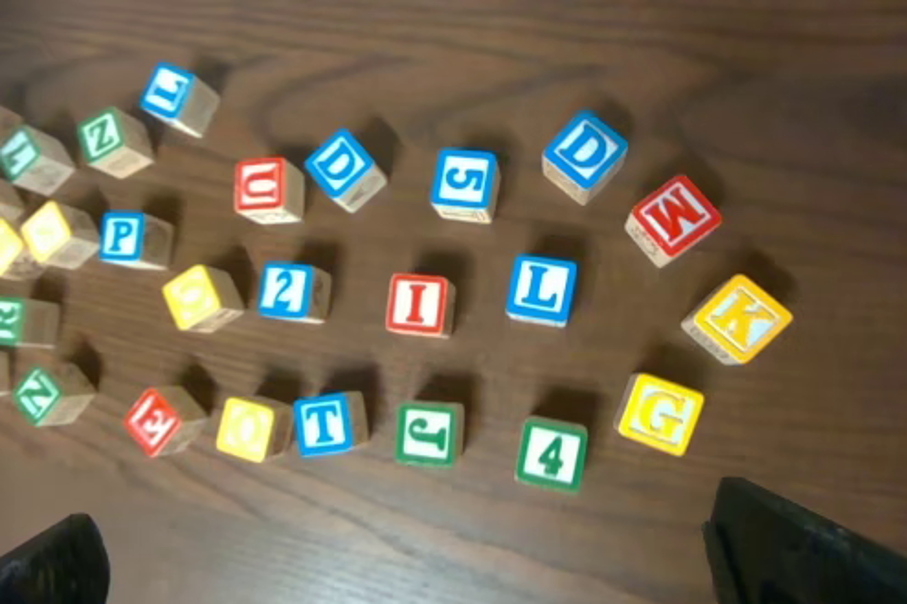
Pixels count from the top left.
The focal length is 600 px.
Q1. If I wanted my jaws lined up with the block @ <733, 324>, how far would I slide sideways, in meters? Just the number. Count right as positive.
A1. +0.156

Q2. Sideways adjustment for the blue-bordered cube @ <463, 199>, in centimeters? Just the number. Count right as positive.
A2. +3.8

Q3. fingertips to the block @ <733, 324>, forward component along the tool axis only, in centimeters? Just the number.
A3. 17.5

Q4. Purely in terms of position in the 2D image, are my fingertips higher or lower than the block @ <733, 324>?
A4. lower

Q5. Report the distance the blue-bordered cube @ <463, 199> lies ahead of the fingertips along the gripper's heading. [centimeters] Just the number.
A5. 23.5

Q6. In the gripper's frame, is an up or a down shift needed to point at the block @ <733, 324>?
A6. down

